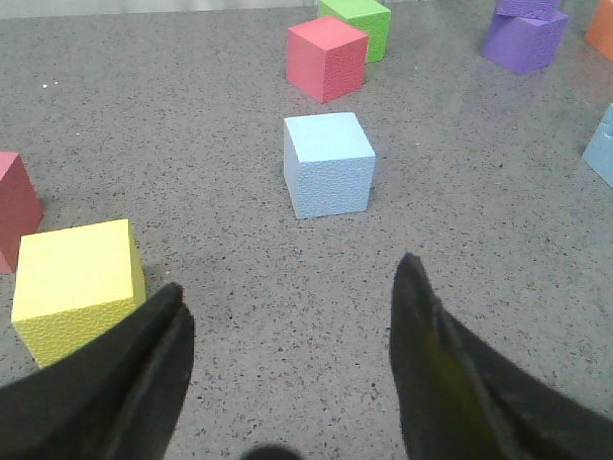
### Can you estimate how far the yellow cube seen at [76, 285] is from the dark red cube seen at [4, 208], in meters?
It's about 0.107 m.

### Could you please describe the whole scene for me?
Several plain coloured blocks are spread out on a speckled grey surface, including yellow, light blue, red, green and purple ones. Some are only partly in view at the edges of the photo. Dark, blurry shapes that look like the gripper's fingers are at the bottom.

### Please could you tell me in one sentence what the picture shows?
The picture shows coloured blocks scattered over a grey speckled surface, with dark gripper fingers in the foreground.

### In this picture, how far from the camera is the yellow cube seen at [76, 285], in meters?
The depth is 0.271 m.

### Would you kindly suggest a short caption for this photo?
Colourful blocks on a speckled grey surface

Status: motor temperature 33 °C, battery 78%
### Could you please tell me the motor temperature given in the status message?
33 °C

